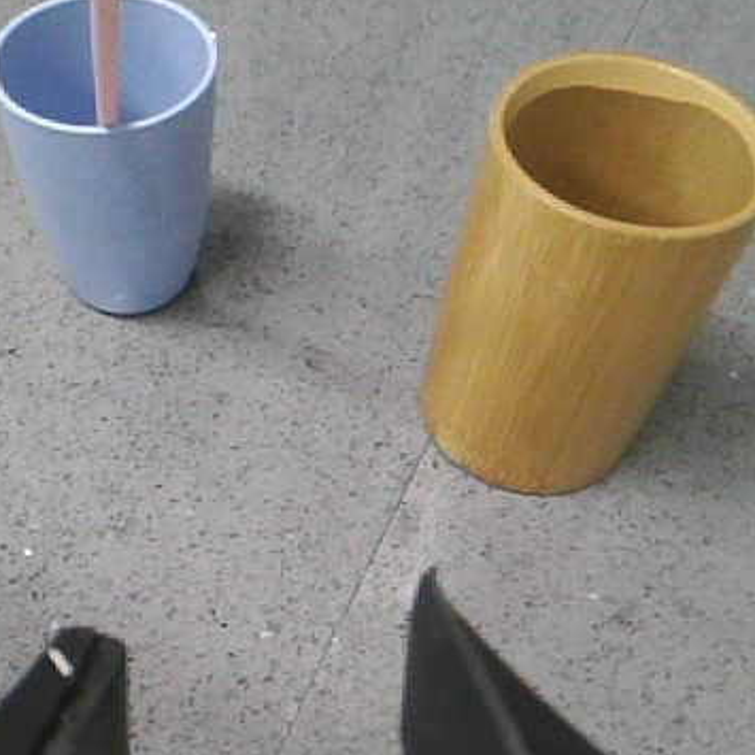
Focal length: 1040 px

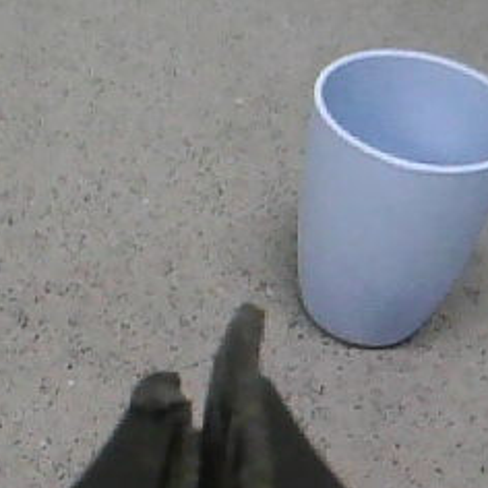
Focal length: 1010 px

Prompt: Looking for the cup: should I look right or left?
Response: right

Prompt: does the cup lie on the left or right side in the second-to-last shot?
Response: left

